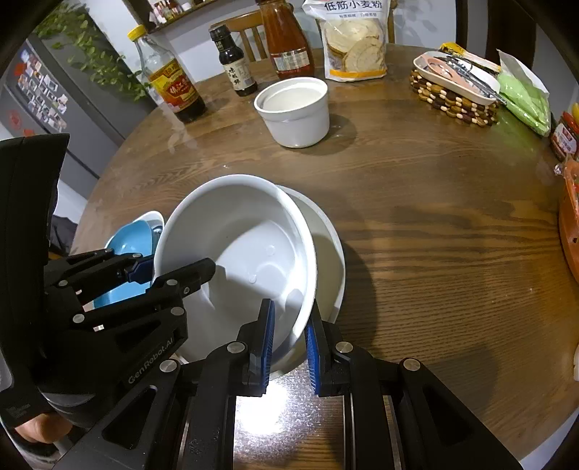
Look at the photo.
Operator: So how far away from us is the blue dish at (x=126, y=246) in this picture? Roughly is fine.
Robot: 10 in.
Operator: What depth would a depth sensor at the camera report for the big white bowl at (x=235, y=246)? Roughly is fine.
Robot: 6 in.
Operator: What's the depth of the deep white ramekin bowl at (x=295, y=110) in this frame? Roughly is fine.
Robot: 7 in.
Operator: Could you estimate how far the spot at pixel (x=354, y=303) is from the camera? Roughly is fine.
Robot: 6 in.
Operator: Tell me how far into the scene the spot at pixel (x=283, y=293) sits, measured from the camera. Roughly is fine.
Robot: 6 in.
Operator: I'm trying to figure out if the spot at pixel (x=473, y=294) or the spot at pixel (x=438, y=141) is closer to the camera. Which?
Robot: The spot at pixel (x=473, y=294).
